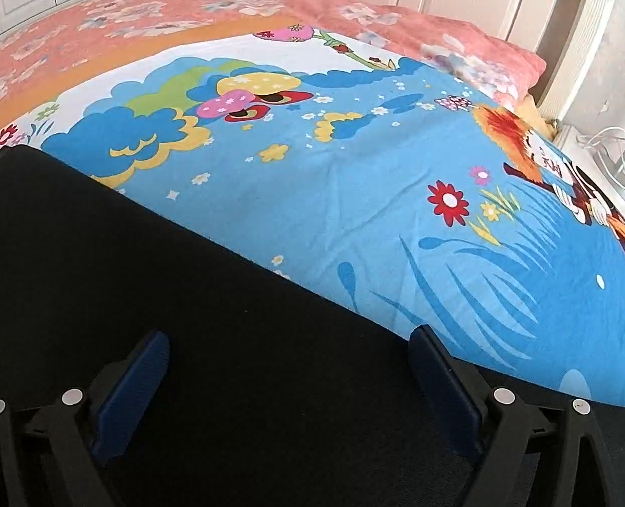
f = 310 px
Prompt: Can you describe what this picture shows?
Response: Two dark gripper fingers reach over a plain black area, with a blue cartoon-print fabric beyond it and a pink floral fabric at the back.

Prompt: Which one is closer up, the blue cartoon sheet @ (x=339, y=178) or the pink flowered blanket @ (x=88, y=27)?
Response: The blue cartoon sheet.

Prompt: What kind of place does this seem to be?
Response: A bedroom, on or beside a bed

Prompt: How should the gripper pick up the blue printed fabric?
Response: Pinch a fold or a loose edge of it between the fingers and lift gently.

